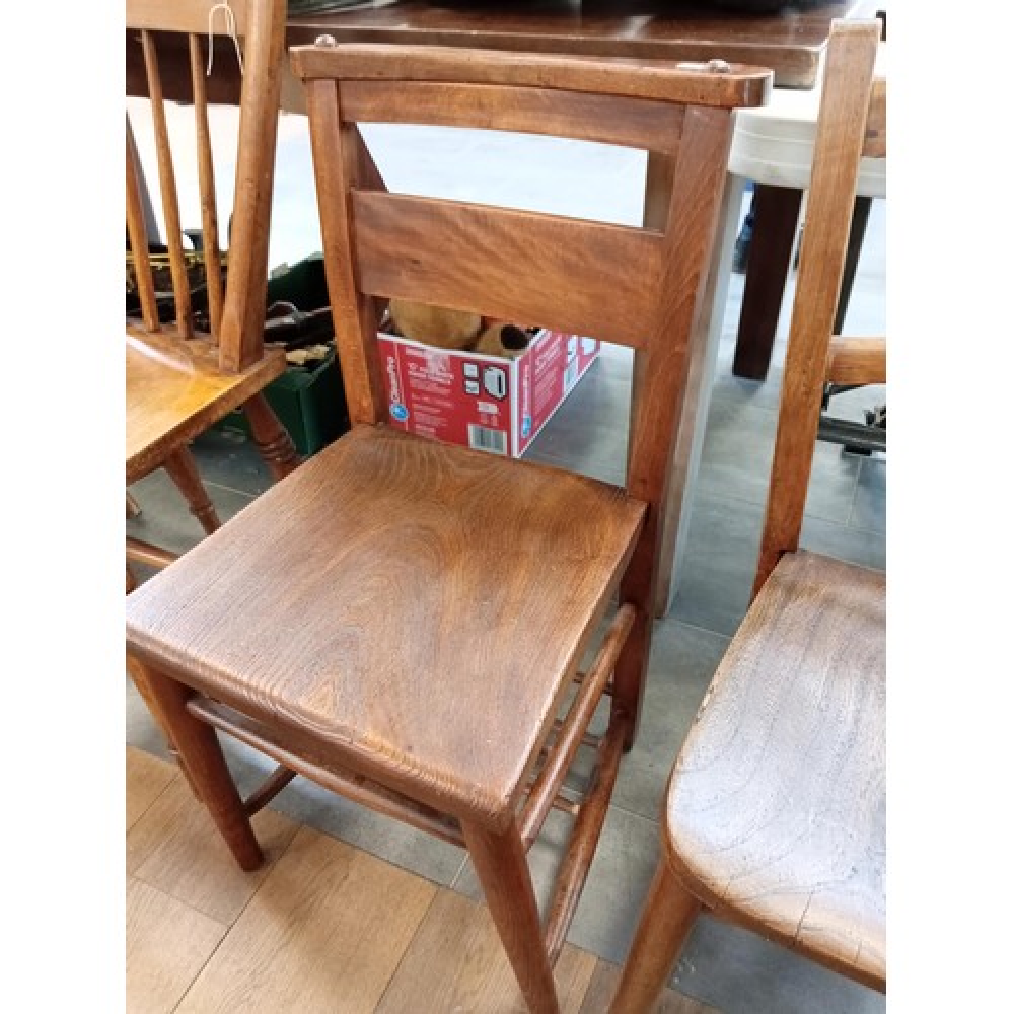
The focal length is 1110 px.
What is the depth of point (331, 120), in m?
0.990
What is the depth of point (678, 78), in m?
0.853
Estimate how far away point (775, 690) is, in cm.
86.5
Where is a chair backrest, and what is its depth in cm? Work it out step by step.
Pixel: (516, 240)
Endpoints: (309, 114), (702, 288)
Span in the image = √((702 - 309)² + (288 - 114)²) = 430 px
True span ≈ 37.3 cm
Depth = focal length · true span / span in the image = 1110 · 37.3 / 430 = 96.3 cm
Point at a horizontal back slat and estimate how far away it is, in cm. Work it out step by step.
Pixel: (538, 71)
Endpoints: (291, 51), (769, 88)
Span in the image = √((769 - 291)² + (88 - 51)²) = 479 px
True span ≈ 38.6 cm
Depth = focal length · true span / span in the image = 1110 · 38.6 / 479 = 89.4 cm
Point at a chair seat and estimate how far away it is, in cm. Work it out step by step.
Pixel: (400, 609)
Endpoints: (128, 629), (611, 593)
Span in the image = √((611 - 128)² + (629 - 593)²) = 484 px
True span ≈ 41.2 cm
Depth = focal length · true span / span in the image = 1110 · 41.2 / 484 = 94.5 cm
